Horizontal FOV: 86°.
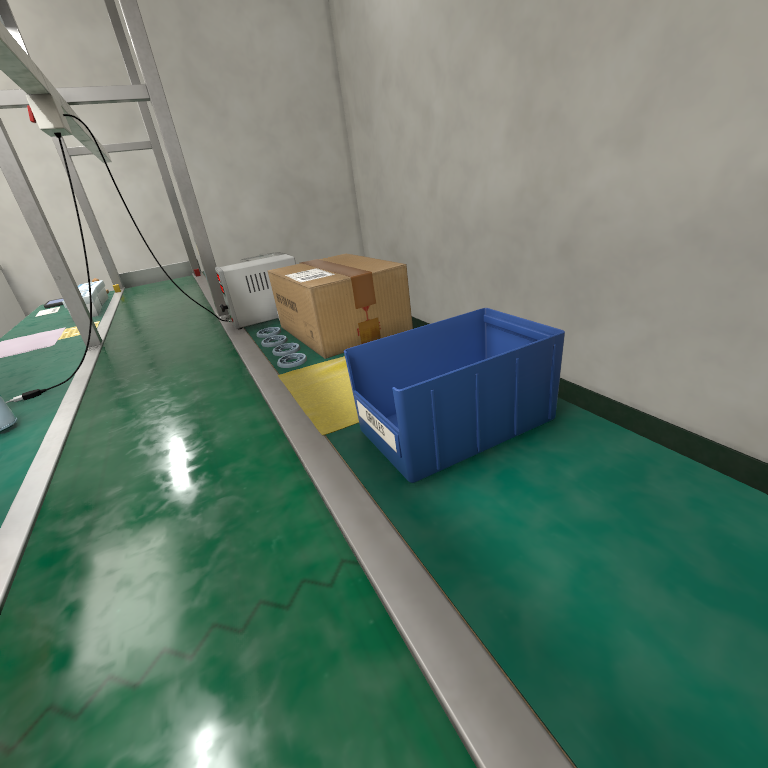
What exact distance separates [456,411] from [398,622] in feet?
0.717

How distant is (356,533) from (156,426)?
453mm

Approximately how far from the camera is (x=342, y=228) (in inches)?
132.98

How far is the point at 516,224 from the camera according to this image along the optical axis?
1929 mm

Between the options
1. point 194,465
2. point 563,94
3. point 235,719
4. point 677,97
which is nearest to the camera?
point 235,719

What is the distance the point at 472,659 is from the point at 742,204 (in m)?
1.466

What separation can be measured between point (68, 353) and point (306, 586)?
1.147m

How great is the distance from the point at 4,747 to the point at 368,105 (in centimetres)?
325.0

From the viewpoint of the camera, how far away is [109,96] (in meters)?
0.989

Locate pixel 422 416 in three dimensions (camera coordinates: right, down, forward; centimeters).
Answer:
(4.1, 3.5, 44.1)

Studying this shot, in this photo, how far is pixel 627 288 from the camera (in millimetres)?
1544

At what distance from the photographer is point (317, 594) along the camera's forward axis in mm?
368

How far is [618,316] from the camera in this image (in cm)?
161.1

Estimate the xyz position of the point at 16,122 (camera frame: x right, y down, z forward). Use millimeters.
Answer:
(-2072, -1475, 2332)

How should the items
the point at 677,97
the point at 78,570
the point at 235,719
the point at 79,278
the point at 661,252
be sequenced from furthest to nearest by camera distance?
the point at 79,278 > the point at 661,252 > the point at 677,97 > the point at 78,570 > the point at 235,719

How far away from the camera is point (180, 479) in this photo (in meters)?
0.549

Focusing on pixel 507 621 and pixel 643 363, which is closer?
pixel 507 621

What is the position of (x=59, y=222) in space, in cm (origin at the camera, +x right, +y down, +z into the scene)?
(-201.2, -100.2, 256.4)

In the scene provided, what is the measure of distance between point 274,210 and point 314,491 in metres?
3.061

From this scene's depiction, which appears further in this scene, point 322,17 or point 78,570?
point 322,17

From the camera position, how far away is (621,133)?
1.395 m

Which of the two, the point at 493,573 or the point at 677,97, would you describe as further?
the point at 677,97

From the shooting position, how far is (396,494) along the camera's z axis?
46.3 centimetres
